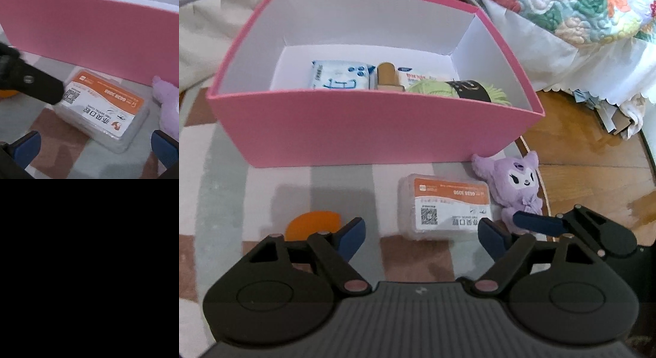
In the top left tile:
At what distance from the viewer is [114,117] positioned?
0.599 ft

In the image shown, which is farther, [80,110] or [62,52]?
[62,52]

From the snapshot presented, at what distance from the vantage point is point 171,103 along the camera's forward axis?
18.2 centimetres

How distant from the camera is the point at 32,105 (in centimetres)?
24.3

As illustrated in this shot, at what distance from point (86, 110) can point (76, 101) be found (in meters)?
0.015

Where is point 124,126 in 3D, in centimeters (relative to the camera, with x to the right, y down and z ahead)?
(3.1, 3.3, 17.6)

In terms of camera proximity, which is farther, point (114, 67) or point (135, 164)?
point (114, 67)

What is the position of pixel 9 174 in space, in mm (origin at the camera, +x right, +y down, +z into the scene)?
(-30, 31, 65)

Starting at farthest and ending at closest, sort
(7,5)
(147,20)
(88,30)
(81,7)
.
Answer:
1. (7,5)
2. (88,30)
3. (81,7)
4. (147,20)

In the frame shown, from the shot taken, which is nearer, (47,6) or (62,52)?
(47,6)

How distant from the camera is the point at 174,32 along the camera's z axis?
0.526ft

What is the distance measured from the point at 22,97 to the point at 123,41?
0.481ft

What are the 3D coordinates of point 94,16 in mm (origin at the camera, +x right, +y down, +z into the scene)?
(5, -72, 190)

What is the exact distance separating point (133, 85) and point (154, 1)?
20.6cm

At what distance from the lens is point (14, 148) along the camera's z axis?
0.304ft

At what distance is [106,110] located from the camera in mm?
188

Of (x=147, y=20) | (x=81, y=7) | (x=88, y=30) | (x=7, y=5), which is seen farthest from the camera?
(x=7, y=5)

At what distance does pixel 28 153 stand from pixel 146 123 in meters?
0.141

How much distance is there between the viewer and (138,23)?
0.171 metres

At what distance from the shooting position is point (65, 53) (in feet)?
0.873

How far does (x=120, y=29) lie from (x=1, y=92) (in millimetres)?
162

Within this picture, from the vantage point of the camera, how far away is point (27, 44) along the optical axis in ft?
0.953

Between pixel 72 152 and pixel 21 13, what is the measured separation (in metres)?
0.182
